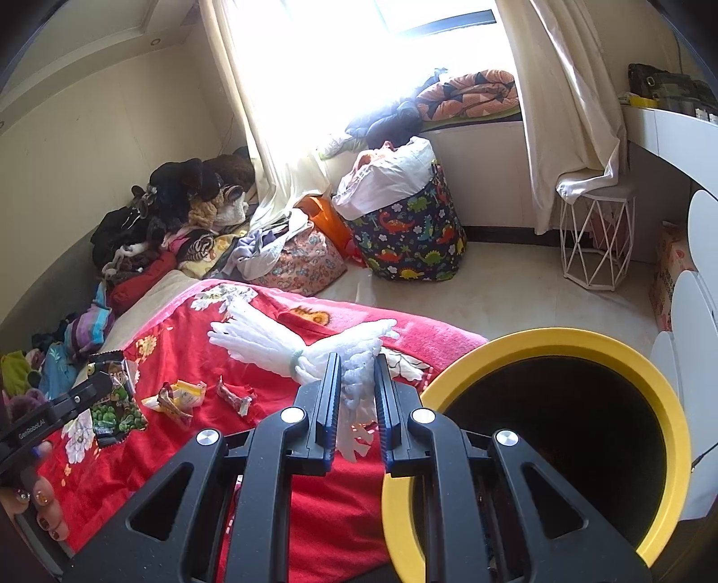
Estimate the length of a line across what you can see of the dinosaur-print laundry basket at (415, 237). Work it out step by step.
Actual span ≈ 49.4 cm
Edge pixels: (370, 267), (455, 210)
Span in the image = sqrt((455 - 370)^2 + (267 - 210)^2) = 102 px
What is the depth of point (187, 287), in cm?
91.5
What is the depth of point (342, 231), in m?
1.71
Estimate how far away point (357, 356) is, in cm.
13.5
